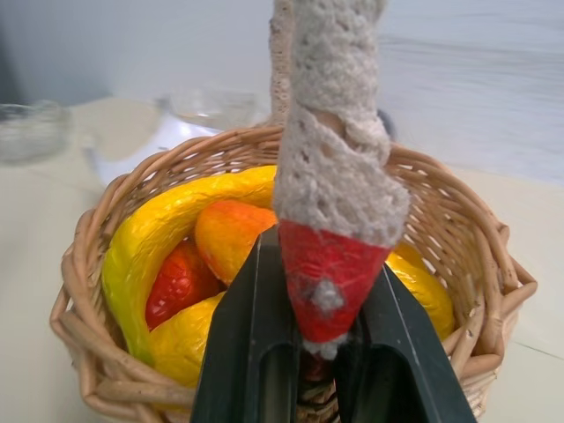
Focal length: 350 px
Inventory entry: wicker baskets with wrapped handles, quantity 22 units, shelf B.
1. I need the depth offset of pixel (x=198, y=244) relative to pixel (x=326, y=305), please.
0.126m
2. Quick one: pixel (x=488, y=262) nearer the lens than the point at (x=168, y=229)?
yes
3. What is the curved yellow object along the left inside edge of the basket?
It looks like a banana.
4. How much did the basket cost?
Can't tell from the photo.
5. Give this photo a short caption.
Gripper over a wicker basket
6. What's the depth to pixel (x=422, y=269)?
0.180m
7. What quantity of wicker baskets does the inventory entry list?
The entry lists 22 units.
